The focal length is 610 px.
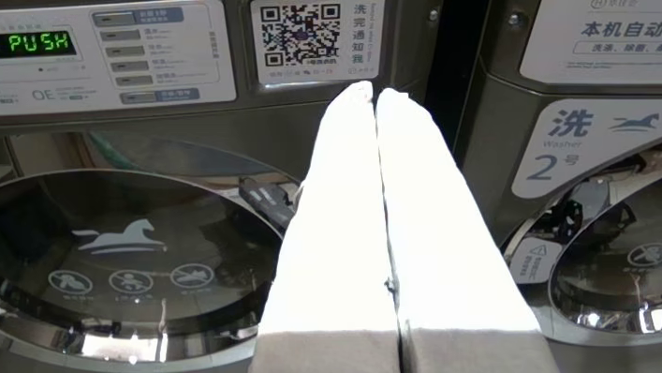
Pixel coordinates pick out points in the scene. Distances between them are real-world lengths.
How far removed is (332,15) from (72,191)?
0.350 m

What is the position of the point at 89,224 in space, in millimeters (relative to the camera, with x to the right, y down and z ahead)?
(-266, 41, 677)

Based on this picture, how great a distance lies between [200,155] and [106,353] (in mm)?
450

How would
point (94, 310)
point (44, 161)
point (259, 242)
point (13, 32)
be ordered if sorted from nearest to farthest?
point (13, 32) → point (44, 161) → point (259, 242) → point (94, 310)

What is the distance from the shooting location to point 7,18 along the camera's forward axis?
42.0cm

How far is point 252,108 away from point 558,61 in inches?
10.18

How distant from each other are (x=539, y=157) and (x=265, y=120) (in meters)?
0.274

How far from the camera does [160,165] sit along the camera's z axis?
1.923 ft

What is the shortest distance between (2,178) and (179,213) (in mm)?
177

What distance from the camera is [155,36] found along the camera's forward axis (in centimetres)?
44.5

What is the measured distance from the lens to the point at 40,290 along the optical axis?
0.773 meters

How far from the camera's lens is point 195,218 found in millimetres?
678

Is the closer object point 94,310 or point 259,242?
point 259,242

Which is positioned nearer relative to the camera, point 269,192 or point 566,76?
point 566,76

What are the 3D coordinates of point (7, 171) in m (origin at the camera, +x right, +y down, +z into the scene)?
(-0.312, -0.014, 0.585)

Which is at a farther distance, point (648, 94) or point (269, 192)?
point (269, 192)

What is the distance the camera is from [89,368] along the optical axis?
92.1 cm

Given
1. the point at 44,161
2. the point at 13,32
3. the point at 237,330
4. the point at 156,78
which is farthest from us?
the point at 237,330

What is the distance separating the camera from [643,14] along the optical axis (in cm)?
46.7

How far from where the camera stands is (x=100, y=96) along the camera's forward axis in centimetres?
48.7

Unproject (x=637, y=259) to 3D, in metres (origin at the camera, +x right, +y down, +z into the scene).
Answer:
(0.397, 0.093, 0.809)

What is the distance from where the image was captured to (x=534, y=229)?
0.721 meters

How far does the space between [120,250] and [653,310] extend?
755mm
